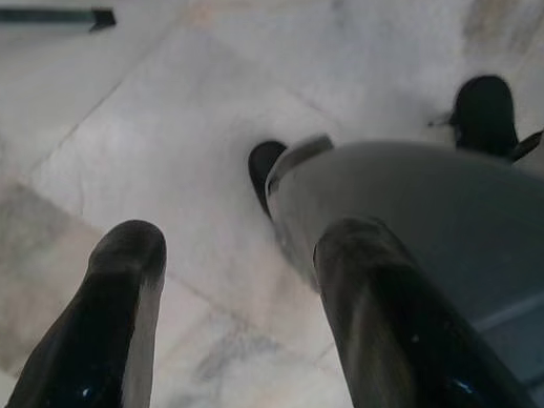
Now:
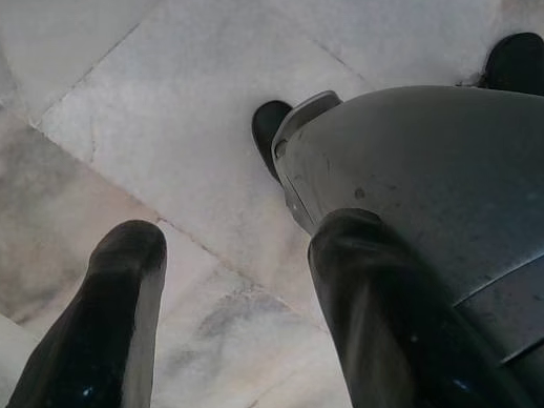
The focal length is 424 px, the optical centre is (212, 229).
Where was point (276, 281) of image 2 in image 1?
[269, 321]
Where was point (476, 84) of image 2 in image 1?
[447, 122]
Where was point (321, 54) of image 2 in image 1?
[298, 101]
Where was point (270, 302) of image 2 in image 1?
[265, 342]
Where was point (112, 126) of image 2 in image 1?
[100, 180]
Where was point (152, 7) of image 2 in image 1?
[133, 66]
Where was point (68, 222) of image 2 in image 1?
[61, 274]
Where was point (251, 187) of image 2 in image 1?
[239, 231]
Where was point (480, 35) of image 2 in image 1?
[447, 77]
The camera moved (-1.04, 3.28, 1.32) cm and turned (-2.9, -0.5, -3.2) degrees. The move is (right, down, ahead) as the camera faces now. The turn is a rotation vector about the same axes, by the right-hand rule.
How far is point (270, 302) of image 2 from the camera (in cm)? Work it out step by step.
Match in image 1: (265, 342)
Lens distortion: small
With the camera's turn undone = (265, 342) rotated by (2.9, 0.5, 3.2) degrees = (262, 322)
Parallax in y = 322 - 302 = 20 px
Pixels from centre = 322 - 229 = 93 px
Depth = (focal length * move down - pixels from centre * move ahead) / parallax = (424 * 3.28 - 93 * 1.32) / 20 = (1390.72 - 122.76) / 20 = 1267.96 / 20 = 63.4 cm
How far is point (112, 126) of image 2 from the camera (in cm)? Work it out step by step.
Match in image 1: (100, 180)
Lens distortion: small
With the camera's turn undone = (100, 180) rotated by (2.9, 0.5, 3.2) degrees = (107, 152)
Parallax in y = 152 - 126 = 26 px
Pixels from centre = 152 - 229 = -77 px
Depth = (focal length * move down - pixels from centre * move ahead) / parallax = (424 * 3.28 - (-77) * 1.32) / 26 = (1390.72 - (-101.64)) / 26 = 1492.36 / 26 = 57.4 cm
